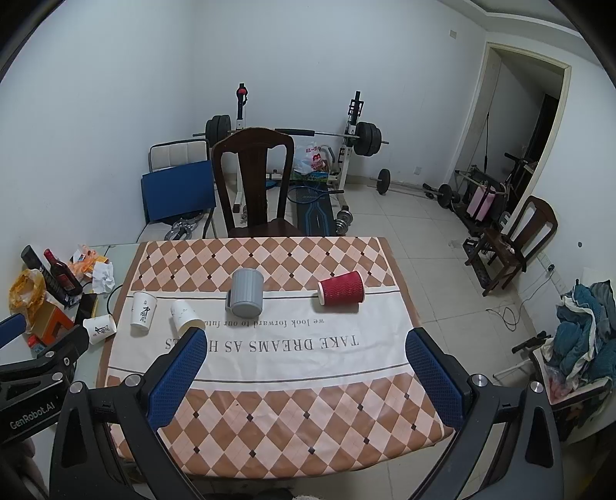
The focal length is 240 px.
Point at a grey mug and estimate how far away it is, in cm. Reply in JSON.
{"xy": [246, 291], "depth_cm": 55.7}
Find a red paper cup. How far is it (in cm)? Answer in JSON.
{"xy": [342, 289], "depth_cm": 60.5}
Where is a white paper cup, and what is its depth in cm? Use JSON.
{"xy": [183, 316], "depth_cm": 49.9}
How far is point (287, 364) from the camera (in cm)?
52.1
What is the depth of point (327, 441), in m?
0.40
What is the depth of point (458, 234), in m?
2.29
